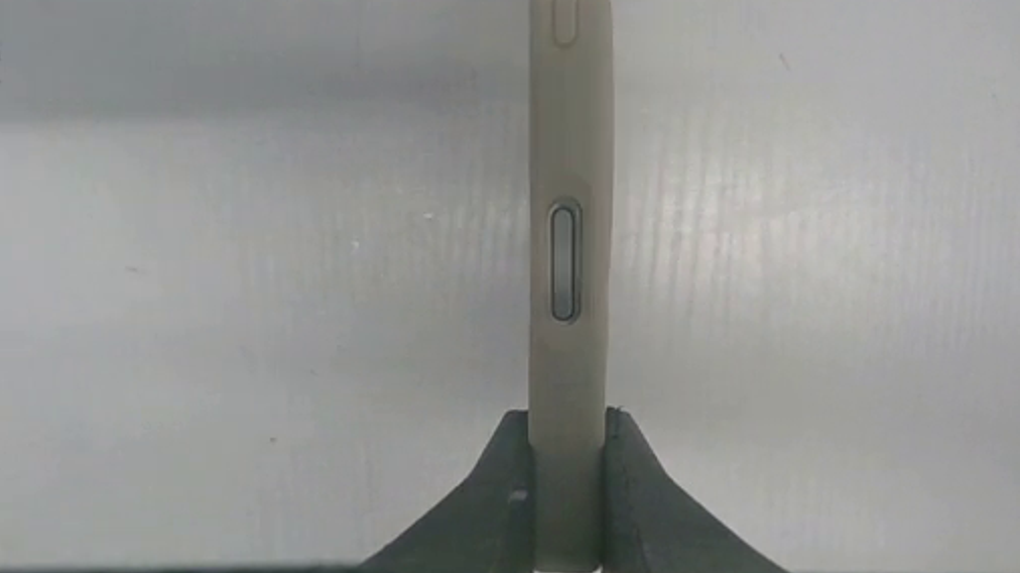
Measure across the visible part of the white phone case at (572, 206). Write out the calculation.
Actual span: about 1.2 cm
Edges: (531, 206), (611, 207)
Span in pixels = sqrt((611 - 531)^2 + (207 - 206)^2) = 80 px
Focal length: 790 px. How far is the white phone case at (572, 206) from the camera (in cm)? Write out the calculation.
Depth = focal length * actual span / span in pixels = 790 * 1.2 / 80 = 11.8 cm
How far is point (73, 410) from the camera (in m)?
0.24
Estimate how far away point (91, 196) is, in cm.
23.1
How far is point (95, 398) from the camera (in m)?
0.24
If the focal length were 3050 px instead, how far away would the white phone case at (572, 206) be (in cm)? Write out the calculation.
Depth = focal length * actual span / span in pixels = 3050 * 1.2 / 80 = 45.8 cm
